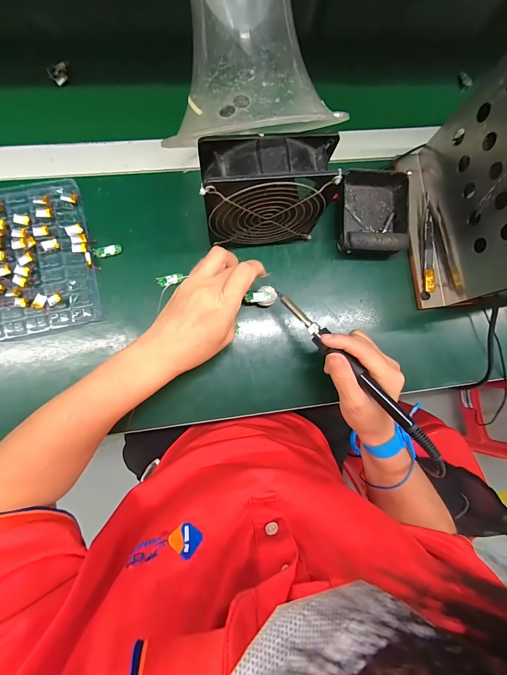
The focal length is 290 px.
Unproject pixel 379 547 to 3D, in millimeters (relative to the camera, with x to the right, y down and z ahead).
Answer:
(108, 180, 246)

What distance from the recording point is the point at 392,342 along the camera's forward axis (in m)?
0.363

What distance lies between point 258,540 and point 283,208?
30.0 centimetres

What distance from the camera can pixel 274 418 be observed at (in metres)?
0.485

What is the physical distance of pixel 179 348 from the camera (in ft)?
0.823

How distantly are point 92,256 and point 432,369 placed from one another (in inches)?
16.83

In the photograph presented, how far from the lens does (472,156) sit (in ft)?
0.971

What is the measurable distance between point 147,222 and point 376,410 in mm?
327

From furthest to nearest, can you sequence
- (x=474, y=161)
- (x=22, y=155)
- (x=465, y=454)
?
(x=465, y=454)
(x=22, y=155)
(x=474, y=161)

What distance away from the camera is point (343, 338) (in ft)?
0.873

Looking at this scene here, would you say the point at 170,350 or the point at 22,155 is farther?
the point at 22,155

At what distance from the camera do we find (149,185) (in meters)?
0.350

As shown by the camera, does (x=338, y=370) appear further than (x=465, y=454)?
No

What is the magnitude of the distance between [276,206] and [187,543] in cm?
31.1

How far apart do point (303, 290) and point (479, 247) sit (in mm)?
186

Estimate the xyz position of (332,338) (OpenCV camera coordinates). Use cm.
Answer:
(7.3, 0.1, 26.8)

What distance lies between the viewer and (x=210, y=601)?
198 mm

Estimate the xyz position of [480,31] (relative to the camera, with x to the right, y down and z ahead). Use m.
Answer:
(0.364, -0.491, 0.460)

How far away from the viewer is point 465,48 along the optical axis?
0.478 m

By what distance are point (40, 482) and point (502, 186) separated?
49.0 centimetres

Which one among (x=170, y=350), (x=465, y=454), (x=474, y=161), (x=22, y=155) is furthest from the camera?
(x=465, y=454)

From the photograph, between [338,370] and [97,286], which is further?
[97,286]

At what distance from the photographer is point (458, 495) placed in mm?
601
